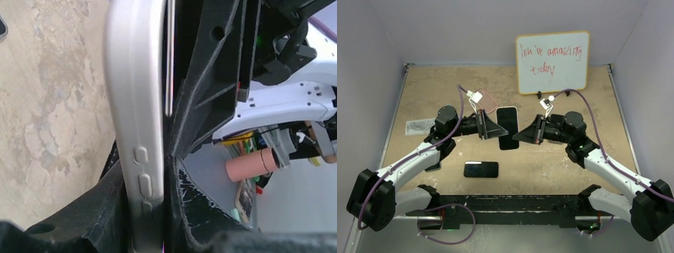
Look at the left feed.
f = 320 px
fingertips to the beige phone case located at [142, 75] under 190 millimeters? yep
